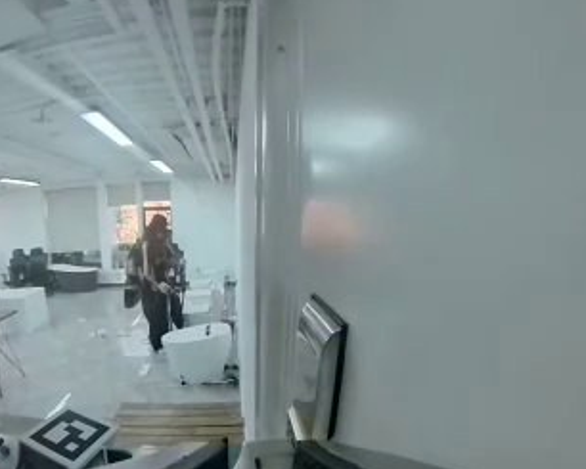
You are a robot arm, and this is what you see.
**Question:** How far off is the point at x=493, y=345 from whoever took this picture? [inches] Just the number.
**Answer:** 2.6

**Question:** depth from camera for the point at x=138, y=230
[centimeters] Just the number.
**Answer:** 385.0

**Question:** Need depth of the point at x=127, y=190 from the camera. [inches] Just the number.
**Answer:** 148.8

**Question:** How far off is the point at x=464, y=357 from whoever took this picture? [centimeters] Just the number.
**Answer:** 7.5

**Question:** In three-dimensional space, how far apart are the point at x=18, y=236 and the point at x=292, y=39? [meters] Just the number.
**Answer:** 5.069

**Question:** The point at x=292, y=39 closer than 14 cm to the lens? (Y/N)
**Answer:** N

